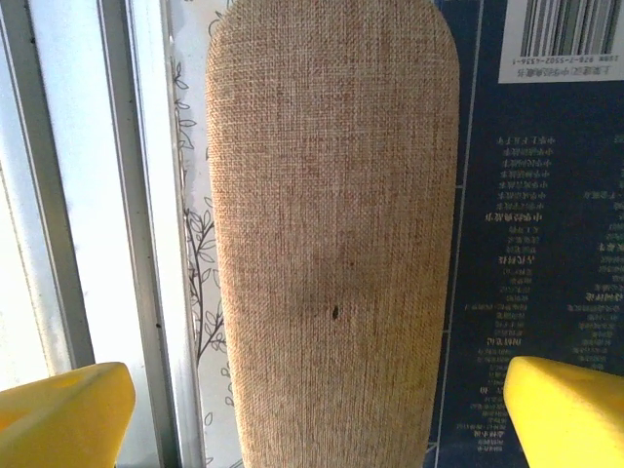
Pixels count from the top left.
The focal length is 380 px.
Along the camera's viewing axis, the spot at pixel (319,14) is 3 in out.
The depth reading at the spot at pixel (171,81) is 4 in.
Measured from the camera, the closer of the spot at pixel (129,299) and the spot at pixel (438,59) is the spot at pixel (438,59).
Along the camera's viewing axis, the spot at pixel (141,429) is 6 in out.
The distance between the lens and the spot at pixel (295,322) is 4 in.
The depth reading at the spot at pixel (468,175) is 4 in.
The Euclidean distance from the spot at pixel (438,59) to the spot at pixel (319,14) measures 1 in.
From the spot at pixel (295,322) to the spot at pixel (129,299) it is 3 in.
